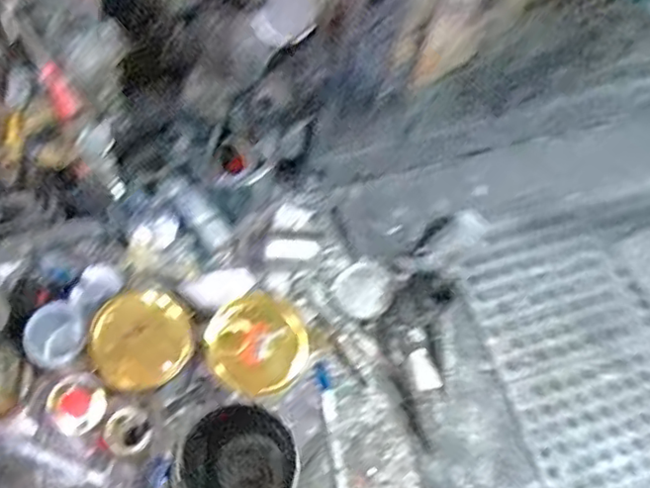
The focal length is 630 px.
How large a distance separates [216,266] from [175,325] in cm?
25.8

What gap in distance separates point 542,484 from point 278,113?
0.82 meters

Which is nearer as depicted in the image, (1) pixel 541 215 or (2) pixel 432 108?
(2) pixel 432 108

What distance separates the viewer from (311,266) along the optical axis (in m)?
1.26

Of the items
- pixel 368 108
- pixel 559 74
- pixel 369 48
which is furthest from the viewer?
pixel 559 74

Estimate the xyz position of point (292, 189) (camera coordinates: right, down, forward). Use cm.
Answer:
(-6.7, -10.6, 123.7)

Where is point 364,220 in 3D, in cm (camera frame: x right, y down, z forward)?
(7.6, -4.7, 129.5)

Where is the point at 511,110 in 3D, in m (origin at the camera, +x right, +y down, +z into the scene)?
(0.330, -0.239, 1.190)

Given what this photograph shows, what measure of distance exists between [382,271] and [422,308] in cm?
12.7

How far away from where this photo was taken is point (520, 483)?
1194 mm

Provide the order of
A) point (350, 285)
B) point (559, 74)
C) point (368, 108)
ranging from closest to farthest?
point (368, 108)
point (559, 74)
point (350, 285)

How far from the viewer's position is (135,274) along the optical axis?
1.17 m

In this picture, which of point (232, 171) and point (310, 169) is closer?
point (232, 171)

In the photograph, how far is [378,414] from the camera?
1192 mm

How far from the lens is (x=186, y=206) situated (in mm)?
1177

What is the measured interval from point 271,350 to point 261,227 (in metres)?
0.31

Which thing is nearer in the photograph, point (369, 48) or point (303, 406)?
point (369, 48)

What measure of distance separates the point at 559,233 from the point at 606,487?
49.6 cm

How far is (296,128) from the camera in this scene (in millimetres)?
1068

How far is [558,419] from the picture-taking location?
4.071 ft

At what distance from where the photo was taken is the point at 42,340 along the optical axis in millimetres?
1117

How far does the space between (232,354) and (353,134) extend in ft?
1.45

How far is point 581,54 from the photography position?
3.652ft
